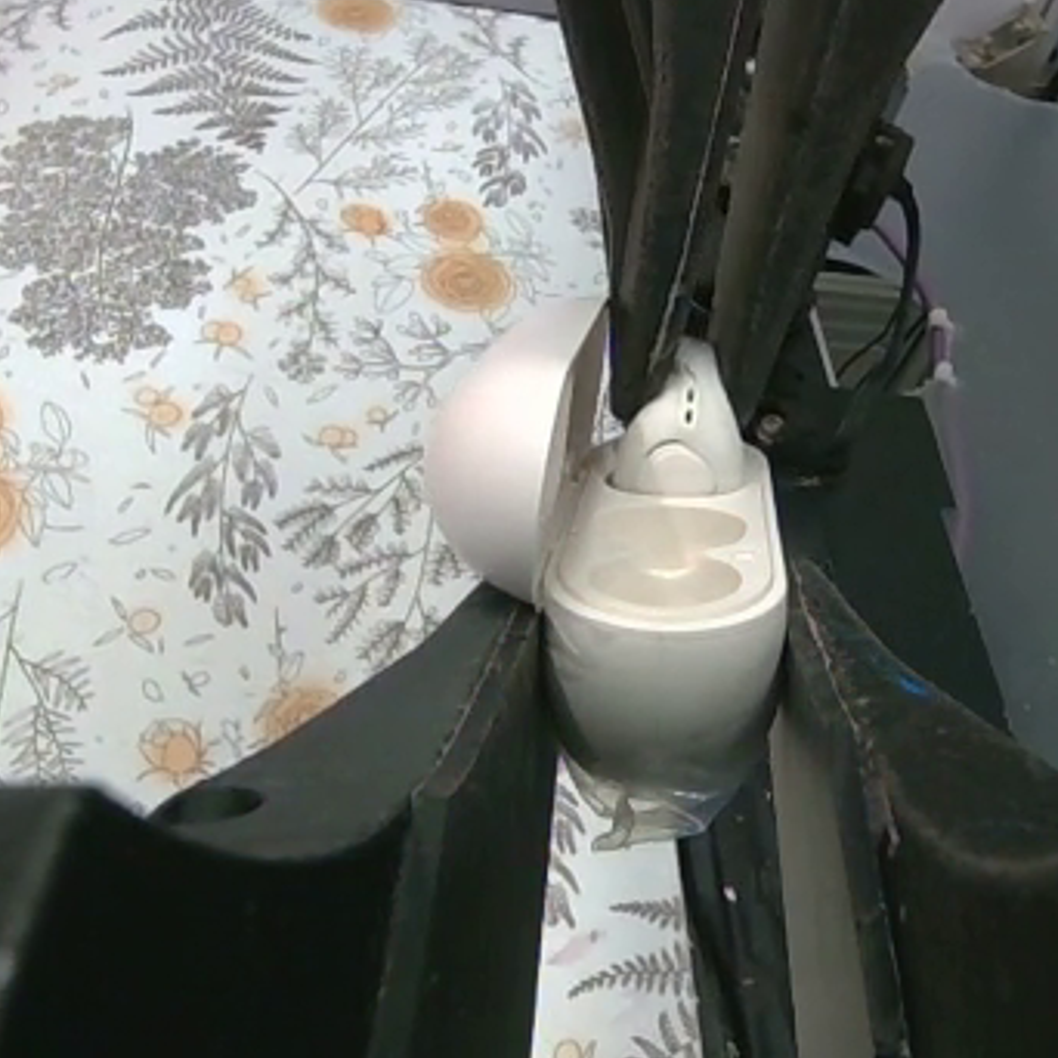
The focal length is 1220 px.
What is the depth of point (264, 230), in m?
0.52
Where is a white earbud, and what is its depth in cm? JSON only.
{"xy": [679, 450], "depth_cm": 13.8}
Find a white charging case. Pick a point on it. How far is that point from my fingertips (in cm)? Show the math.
Where the fingertips would meet: pixel (666, 579), depth ≈ 14.9 cm
White charging case: pixel (657, 592), depth ≈ 11.4 cm
Forward = object depth − fingertip depth = 11.4 − 14.9 = -3.5 cm
Right of the fingertips ≈ -0.1 cm
Down from the fingertips ≈ -0.3 cm
Straight-line distance = √(forward² + right² + down²) = √((-3.5)² + (-0.1)² + (-0.3)²) = 3.5 cm
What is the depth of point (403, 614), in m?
0.41
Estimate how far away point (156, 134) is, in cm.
54.7
